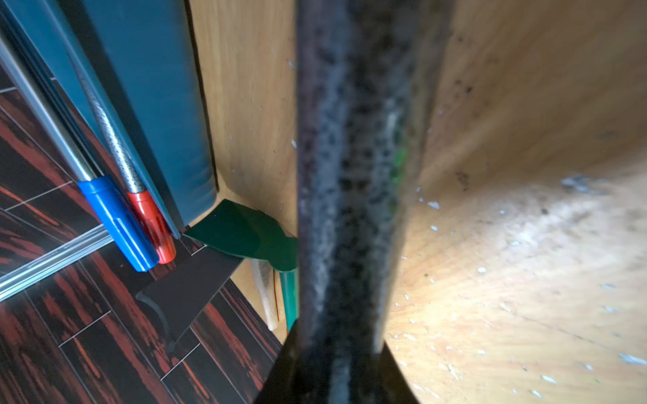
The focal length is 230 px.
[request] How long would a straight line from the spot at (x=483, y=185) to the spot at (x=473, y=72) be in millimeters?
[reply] 38 mm
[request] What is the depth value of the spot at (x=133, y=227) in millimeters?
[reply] 258 mm
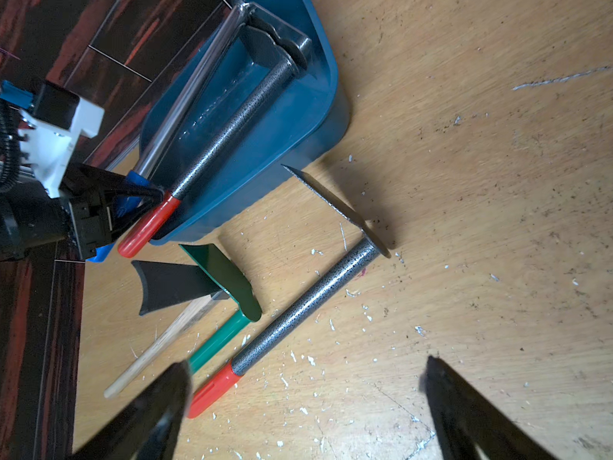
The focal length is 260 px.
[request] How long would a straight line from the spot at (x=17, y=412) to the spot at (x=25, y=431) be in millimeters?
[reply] 44 mm
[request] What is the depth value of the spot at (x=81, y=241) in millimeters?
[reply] 246 mm
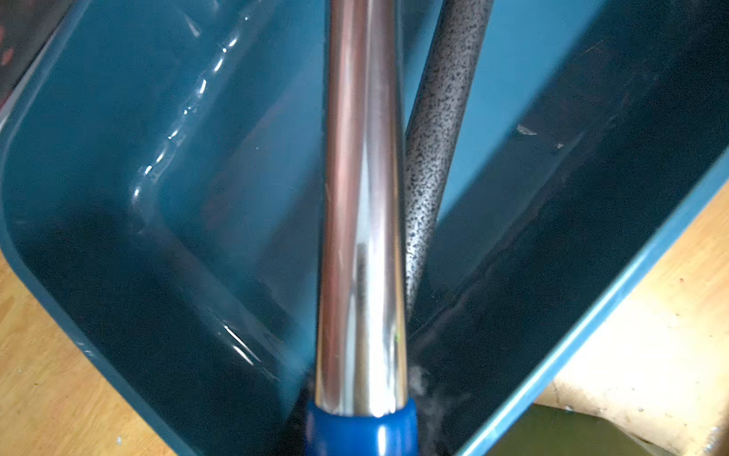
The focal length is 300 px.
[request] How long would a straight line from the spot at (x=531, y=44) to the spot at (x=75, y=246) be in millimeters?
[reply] 273 mm
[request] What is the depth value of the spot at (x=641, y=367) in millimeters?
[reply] 181 mm
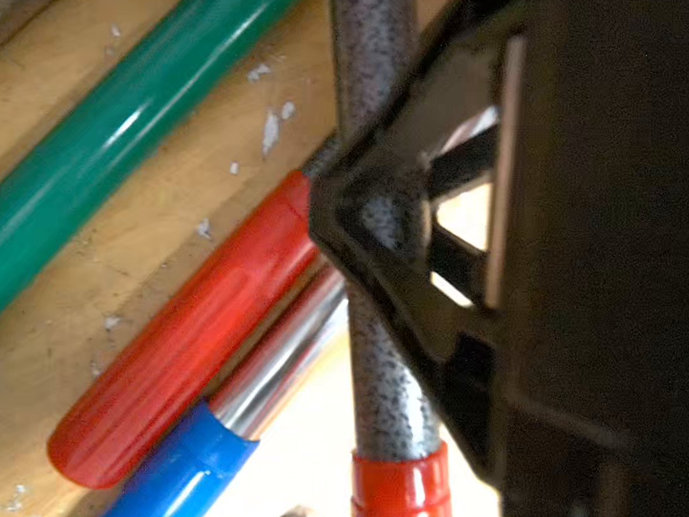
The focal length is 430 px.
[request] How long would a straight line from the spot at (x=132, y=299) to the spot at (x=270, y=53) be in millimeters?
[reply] 97 mm
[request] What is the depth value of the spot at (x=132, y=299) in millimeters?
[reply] 165 mm
